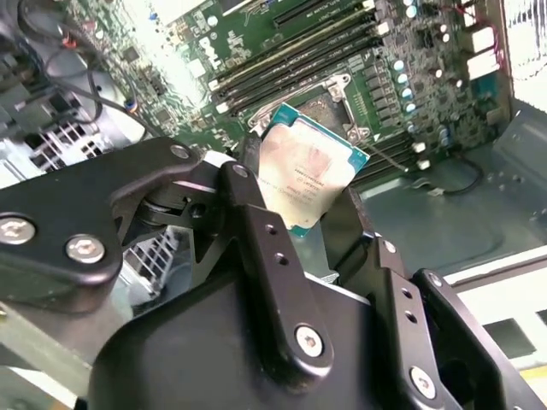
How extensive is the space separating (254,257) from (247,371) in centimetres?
2.4

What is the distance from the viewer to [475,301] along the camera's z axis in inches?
9.36

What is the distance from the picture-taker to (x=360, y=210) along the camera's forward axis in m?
0.139

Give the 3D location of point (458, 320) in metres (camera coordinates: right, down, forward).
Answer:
(0.054, 0.034, 0.098)

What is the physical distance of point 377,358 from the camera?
7.6 centimetres

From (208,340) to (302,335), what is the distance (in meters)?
0.017

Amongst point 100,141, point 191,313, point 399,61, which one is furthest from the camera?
point 100,141

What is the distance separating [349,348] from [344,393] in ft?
0.038

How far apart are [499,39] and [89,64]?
340 millimetres

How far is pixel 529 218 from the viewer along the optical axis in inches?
9.44

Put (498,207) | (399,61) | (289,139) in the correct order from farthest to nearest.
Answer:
(399,61)
(498,207)
(289,139)

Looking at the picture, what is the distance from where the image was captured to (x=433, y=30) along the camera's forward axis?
27.7 centimetres

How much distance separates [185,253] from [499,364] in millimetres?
373

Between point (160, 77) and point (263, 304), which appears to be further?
point (160, 77)

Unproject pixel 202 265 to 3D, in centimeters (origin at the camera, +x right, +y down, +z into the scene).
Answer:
(-2.1, 1.8, 10.1)

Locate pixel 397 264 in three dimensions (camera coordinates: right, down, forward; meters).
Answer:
(0.042, 0.020, 0.113)

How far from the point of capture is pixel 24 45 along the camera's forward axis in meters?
0.227

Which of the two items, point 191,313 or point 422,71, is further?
point 422,71

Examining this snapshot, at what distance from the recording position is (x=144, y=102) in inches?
12.56

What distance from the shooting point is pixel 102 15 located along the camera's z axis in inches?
11.00

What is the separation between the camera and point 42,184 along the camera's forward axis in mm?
69

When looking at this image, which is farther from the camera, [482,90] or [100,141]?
[100,141]
